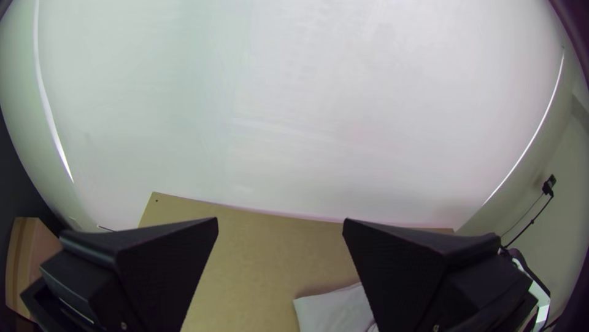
Query: depth of pixel [343, 111]
I need it in inches.
Result: 15.5 inches.
Query: depth of pixel [183, 305]
I need it in inches.
Result: 2.5 inches.
Query: depth of pixel [319, 98]
I need it in inches.
Result: 14.8 inches.
Query: depth of pixel [278, 18]
I need it in inches.
Result: 10.8 inches.
Query: depth of pixel [138, 234]
I need it in inches.
Result: 2.2 inches.
Query: depth of pixel [418, 206]
I need it in inches.
Result: 24.8 inches.
